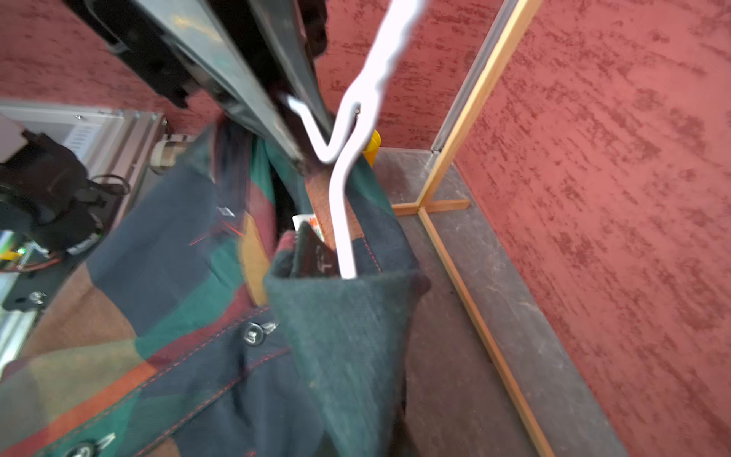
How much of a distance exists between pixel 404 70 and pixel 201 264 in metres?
0.61

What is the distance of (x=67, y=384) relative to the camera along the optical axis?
0.440ft

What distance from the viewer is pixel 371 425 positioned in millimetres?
61

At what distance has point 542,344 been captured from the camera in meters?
0.46

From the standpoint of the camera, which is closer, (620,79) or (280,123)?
(280,123)

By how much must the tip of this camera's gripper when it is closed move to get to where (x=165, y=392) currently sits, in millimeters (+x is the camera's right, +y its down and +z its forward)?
(-102, 31, 38)

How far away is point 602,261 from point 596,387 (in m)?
0.20

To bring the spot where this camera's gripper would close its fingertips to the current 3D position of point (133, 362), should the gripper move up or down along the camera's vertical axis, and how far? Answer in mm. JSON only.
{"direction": "down", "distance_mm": 21}

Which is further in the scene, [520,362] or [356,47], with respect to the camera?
[356,47]

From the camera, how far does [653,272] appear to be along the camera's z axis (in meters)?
0.36

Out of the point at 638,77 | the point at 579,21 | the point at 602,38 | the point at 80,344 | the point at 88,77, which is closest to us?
the point at 80,344

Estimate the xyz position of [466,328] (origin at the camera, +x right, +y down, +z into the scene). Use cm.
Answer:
(18.3, 16.9, 44.3)

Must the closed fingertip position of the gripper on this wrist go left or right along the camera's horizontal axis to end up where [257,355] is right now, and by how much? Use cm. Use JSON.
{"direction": "left", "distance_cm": 5.7}

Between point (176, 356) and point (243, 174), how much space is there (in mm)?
108

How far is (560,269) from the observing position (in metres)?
0.48

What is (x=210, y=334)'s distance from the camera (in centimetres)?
14.9

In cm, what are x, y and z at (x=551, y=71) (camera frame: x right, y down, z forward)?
(36.2, -26.8, 48.5)

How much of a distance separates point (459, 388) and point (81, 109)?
85.5 cm

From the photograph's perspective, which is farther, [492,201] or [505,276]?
[492,201]

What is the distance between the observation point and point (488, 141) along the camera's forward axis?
63.7 centimetres

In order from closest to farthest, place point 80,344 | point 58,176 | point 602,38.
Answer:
1. point 80,344
2. point 58,176
3. point 602,38

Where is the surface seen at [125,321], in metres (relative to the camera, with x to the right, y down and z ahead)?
(-0.145, 0.056, 0.159)

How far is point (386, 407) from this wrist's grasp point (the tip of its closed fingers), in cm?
3.3

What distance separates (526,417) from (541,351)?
0.397 ft

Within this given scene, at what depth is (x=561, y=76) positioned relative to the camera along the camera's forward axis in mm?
468

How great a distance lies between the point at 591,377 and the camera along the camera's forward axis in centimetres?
43.7

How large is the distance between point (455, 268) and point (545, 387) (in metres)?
0.22
